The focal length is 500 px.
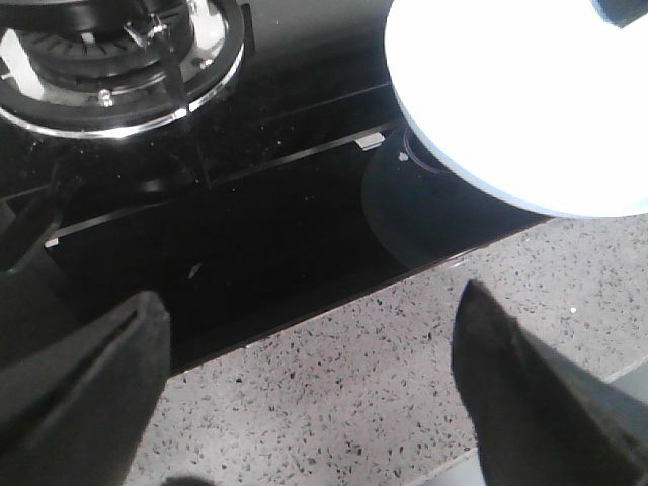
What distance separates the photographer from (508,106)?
0.26 m

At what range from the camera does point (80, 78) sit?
310 mm

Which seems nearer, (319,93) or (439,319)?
(439,319)

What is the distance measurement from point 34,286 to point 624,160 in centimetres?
29.5

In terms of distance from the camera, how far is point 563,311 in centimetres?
25.2

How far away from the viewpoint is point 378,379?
0.763 ft

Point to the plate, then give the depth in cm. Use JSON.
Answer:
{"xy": [516, 96], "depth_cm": 26.8}

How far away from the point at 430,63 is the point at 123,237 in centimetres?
19.1

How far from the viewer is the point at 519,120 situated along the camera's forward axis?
0.847 ft

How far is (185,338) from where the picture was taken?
23.8cm

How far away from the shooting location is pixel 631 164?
0.24 m

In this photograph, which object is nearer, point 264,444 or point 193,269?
point 264,444

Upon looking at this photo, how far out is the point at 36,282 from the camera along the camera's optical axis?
0.827 ft

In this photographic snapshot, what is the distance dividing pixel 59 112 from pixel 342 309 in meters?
0.21

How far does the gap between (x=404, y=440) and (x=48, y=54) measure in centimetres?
29.2

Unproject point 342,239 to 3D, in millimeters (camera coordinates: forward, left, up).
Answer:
(271, -10, -10)

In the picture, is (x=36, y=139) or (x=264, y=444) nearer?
(x=264, y=444)

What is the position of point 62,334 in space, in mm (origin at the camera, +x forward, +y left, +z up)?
(237, 124, -54)
